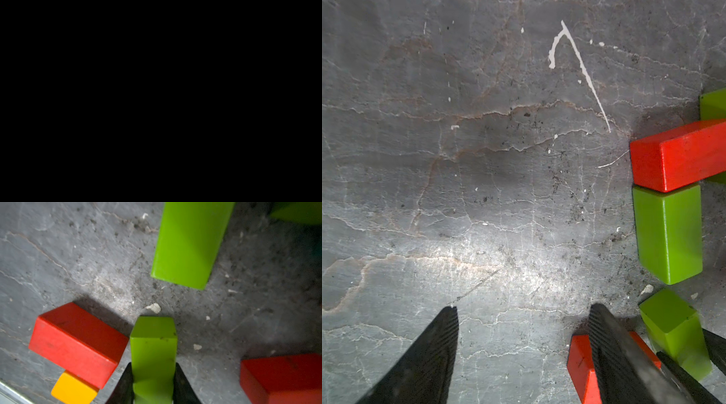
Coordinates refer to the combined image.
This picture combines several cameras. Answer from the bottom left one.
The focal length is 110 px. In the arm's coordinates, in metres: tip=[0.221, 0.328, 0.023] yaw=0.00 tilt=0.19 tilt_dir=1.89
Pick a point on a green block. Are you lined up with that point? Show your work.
Green block: at (153, 340)
Spot straight below the gripper: (156, 368)
Error right in the image ~ -0.002 m
Error up in the image ~ 0.035 m
Image right, in the arm's axes = (cos(yaw), sin(yaw)) = (cos(0.00), sin(0.00)) = (1.000, 0.000)
Image up, in the arm's axes = (-sin(yaw), cos(yaw)) = (0.000, 1.000)
Move = error right * image right + error up * image up = -0.002 * (1.000, 0.000) + 0.035 * (0.000, 1.000) = (-0.002, 0.035) m
Goal = tip + move = (0.221, 0.328) + (-0.002, 0.035) = (0.219, 0.363) m
Length of the move = sqrt((-0.002)**2 + 0.035**2) = 0.035 m
Lined up (within 0.02 m)? 0.035 >= 0.02, so no
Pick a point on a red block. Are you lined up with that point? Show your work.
Red block: at (77, 341)
Spot straight below the gripper: (156, 368)
Error right in the image ~ -0.053 m
Error up in the image ~ 0.031 m
Image right, in the arm's axes = (cos(yaw), sin(yaw)) = (cos(0.00), sin(0.00)) = (1.000, 0.000)
Image up, in the arm's axes = (-sin(yaw), cos(yaw)) = (0.000, 1.000)
Move = error right * image right + error up * image up = -0.053 * (1.000, 0.000) + 0.031 * (0.000, 1.000) = (-0.053, 0.031) m
Goal = tip + move = (0.221, 0.328) + (-0.053, 0.031) = (0.168, 0.359) m
Length of the move = sqrt((-0.053)**2 + 0.031**2) = 0.061 m
Lined up (within 0.02 m)? 0.061 >= 0.02, so no
